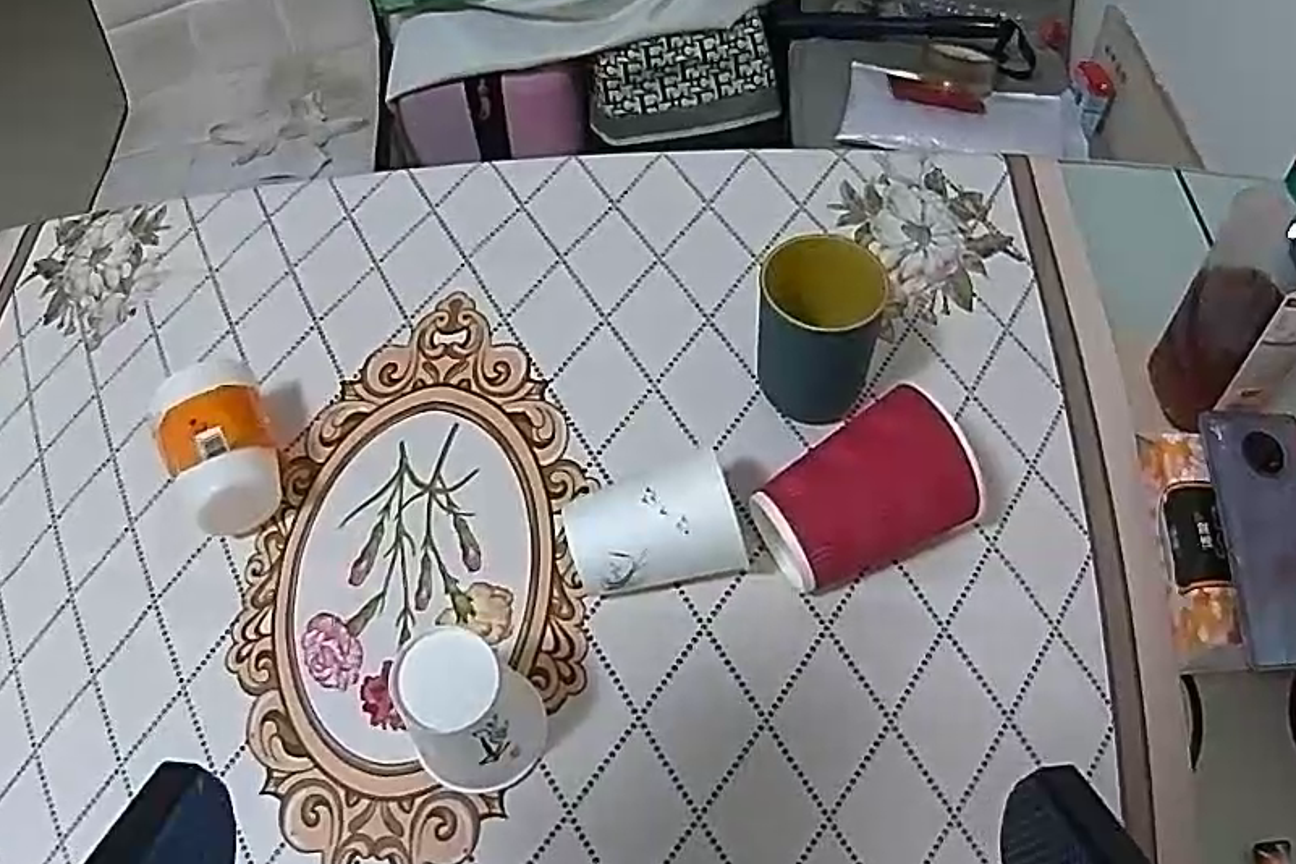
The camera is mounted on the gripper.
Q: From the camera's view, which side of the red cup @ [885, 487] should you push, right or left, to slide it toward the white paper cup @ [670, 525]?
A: Right
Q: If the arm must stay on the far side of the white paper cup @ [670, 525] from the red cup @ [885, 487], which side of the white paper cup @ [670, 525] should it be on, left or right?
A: Left
